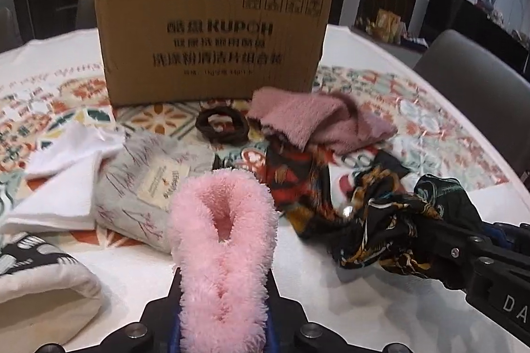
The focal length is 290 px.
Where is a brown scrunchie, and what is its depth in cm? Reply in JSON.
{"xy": [222, 124], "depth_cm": 28.4}
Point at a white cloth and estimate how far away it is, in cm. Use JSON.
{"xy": [65, 184], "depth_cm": 19.8}
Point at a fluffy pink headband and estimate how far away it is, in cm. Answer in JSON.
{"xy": [224, 255], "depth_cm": 10.4}
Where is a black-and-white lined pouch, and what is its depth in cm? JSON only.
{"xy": [27, 307], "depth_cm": 12.9}
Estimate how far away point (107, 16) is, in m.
0.214
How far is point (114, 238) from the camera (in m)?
0.193
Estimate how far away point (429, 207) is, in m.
0.140
